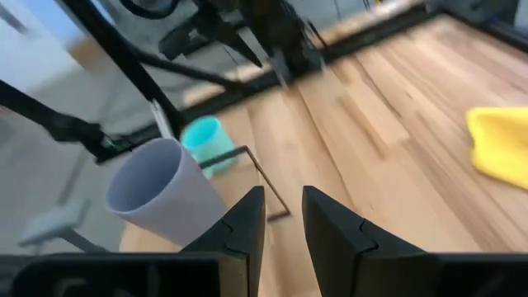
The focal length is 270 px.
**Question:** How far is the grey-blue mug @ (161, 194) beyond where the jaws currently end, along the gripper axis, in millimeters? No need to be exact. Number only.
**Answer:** 101

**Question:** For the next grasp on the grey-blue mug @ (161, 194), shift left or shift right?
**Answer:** left

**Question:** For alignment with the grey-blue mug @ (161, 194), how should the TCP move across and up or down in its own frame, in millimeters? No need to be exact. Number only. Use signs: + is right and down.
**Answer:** (-95, 57)

